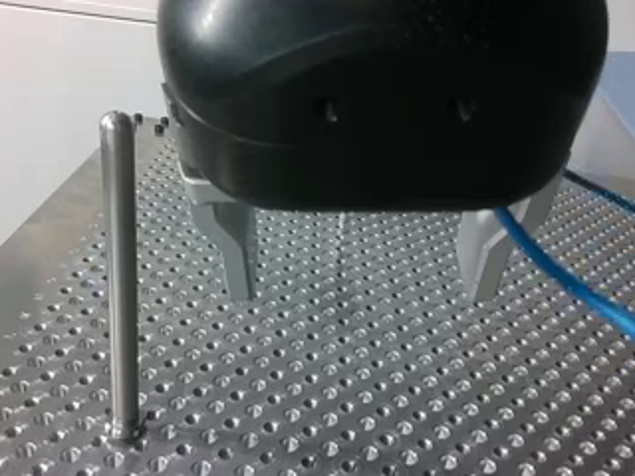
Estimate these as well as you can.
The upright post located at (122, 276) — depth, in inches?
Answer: 9.8in.
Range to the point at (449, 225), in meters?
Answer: 0.552m.
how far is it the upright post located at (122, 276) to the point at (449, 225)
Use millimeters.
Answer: 366mm.
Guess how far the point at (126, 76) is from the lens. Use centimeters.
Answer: 112.8cm.
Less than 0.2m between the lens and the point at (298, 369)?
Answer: No.
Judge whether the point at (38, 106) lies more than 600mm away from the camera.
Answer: Yes.
